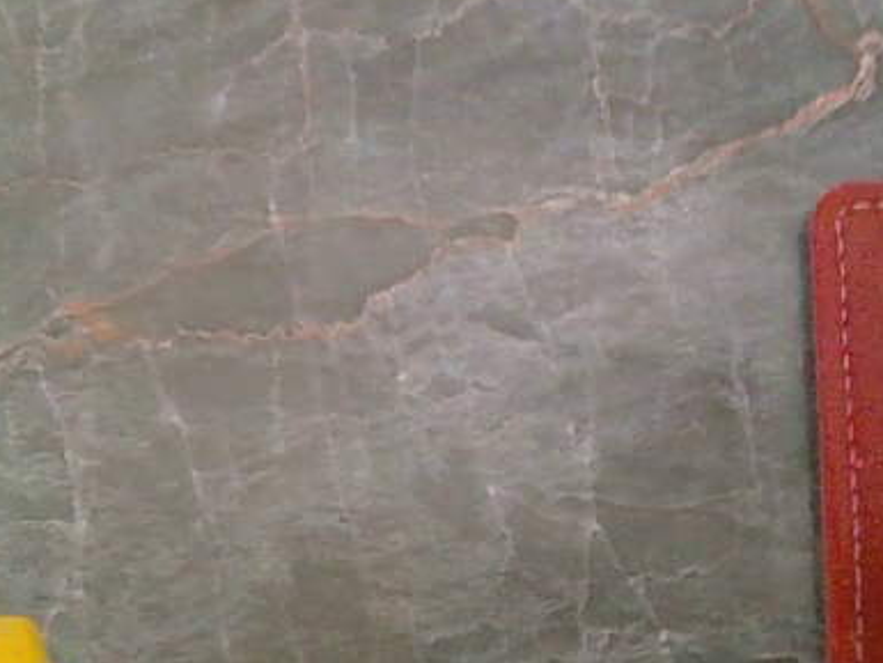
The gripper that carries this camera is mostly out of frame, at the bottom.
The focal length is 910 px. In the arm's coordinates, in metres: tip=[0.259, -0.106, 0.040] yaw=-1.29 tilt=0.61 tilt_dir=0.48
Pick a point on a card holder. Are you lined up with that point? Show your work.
Card holder: at (877, 512)
Where the gripper would land if lowered straight down: (521, 590)
Gap right in the image ~ 0.046 m
Gap up in the image ~ 0.011 m
Image right, in the arm's axes = (cos(yaw), sin(yaw)) = (cos(-1.29), sin(-1.29)) = (0.277, -0.961)
Image up, in the arm's axes = (-sin(yaw), cos(yaw)) = (0.961, 0.277)
Move = gap right * image right + gap up * image up = 0.046 * (0.277, -0.961) + 0.011 * (0.961, 0.277) = (0.023, -0.041) m
Goal = tip + move = (0.259, -0.106) + (0.023, -0.041) = (0.282, -0.147) m
Distance to move = sqrt(0.023**2 + (-0.041)**2) = 0.047 m
Lined up (within 0.02 m)? 0.047 >= 0.02, so no
